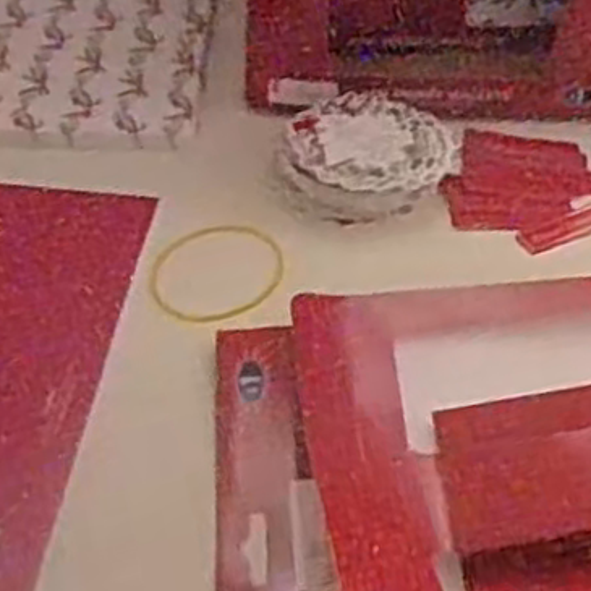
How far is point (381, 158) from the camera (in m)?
0.51
